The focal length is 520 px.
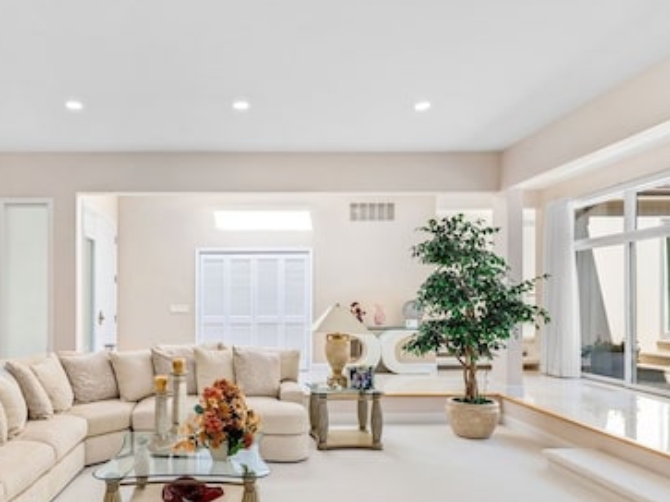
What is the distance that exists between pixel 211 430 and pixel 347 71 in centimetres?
271

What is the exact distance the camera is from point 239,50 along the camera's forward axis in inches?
139

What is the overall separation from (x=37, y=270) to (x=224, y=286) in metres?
3.34

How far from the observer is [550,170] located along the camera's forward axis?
5.67m

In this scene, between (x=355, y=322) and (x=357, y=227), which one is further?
(x=357, y=227)

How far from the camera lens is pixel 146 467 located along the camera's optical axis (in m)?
2.62

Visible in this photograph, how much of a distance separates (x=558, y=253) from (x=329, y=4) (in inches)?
238

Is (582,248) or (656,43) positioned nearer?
(656,43)

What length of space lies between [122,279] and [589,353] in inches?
272

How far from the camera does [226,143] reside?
18.1 ft

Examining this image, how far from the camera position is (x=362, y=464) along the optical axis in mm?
4097

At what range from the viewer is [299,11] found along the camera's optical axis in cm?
314

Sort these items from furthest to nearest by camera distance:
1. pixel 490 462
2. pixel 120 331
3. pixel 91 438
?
pixel 120 331, pixel 490 462, pixel 91 438

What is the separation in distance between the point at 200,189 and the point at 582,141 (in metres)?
3.71

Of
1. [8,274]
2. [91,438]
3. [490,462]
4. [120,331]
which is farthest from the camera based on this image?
[120,331]

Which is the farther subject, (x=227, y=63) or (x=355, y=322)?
(x=355, y=322)

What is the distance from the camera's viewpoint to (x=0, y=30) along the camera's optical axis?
302 centimetres

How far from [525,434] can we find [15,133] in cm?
581

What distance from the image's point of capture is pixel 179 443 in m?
2.79

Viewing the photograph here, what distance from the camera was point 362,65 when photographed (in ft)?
12.9

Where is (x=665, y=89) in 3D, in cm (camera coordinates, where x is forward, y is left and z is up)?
(437, -229, 112)

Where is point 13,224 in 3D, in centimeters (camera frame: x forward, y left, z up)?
(537, 361, 32)

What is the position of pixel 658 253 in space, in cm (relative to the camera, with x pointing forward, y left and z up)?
(685, -362, -8)
